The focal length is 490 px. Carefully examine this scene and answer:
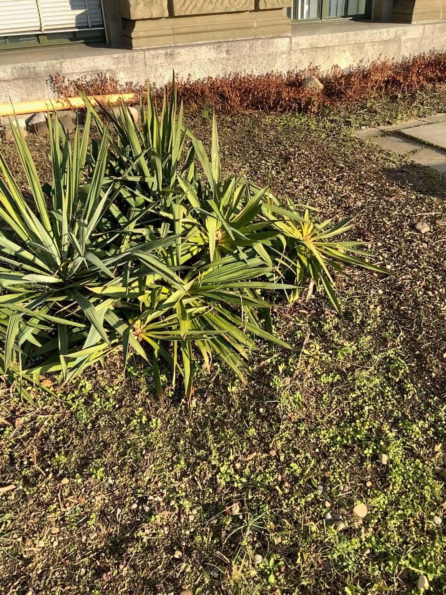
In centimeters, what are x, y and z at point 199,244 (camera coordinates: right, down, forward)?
(-10, -21, 223)

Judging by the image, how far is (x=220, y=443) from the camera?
1.69 m

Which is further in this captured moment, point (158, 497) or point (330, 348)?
point (330, 348)

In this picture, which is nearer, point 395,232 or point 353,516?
point 353,516

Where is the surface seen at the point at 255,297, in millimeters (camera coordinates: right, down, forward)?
(159, 31, 2334)

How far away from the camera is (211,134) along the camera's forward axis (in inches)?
99.2

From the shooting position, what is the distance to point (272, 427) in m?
1.73

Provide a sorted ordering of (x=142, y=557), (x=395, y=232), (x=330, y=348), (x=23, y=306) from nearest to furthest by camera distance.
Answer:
1. (x=142, y=557)
2. (x=23, y=306)
3. (x=330, y=348)
4. (x=395, y=232)

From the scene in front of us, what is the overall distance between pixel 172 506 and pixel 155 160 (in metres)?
1.44

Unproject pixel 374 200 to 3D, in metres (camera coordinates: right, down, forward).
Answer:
(0.98, -0.59, 3.17)

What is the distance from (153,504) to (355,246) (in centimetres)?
173

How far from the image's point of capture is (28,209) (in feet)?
6.05

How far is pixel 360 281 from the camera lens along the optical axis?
2.38 m

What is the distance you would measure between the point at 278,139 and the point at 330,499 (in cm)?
346

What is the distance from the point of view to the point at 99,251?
211 centimetres

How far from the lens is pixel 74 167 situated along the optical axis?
201 centimetres

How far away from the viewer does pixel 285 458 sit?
1.62 meters

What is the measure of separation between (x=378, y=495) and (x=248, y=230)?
126 centimetres

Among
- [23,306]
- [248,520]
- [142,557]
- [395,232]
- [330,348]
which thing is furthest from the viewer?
[395,232]

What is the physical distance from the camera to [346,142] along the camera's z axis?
4.30m

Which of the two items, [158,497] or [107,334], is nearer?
[158,497]

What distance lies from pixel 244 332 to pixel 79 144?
3.36 ft

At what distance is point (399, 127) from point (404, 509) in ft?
13.3
